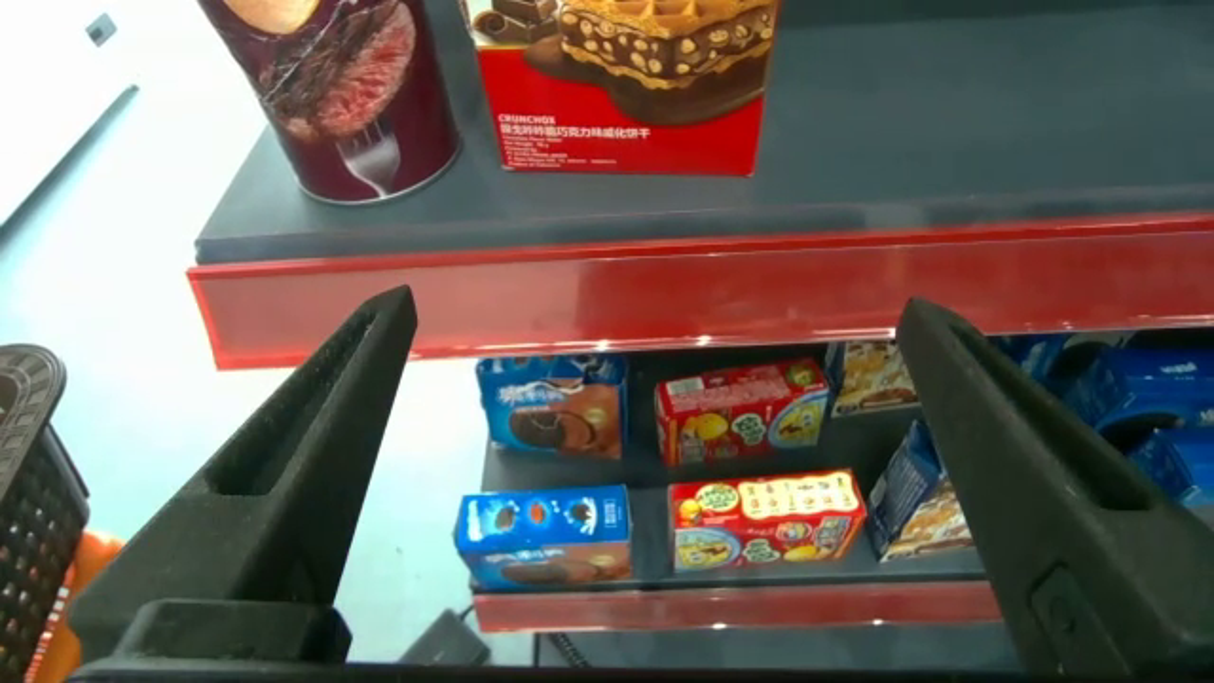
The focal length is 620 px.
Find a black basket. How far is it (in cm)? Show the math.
Location: (29, 473)
Edges: (44, 348), (44, 628)
Apparent span = 628 - 348 = 280 px
True span ≈ 12.6 cm
Distance from the camera = focal length × true span / apparent span = 620 × 12.6 / 280 = 27.9 cm
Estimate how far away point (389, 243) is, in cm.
22.3
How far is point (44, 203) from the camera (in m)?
1.810
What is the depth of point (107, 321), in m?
1.536
